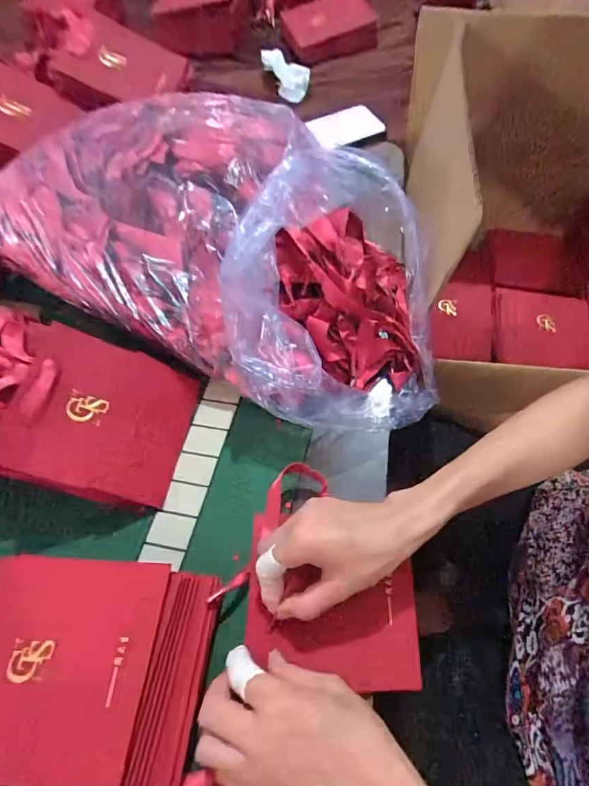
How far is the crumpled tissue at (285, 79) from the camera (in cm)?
71.6
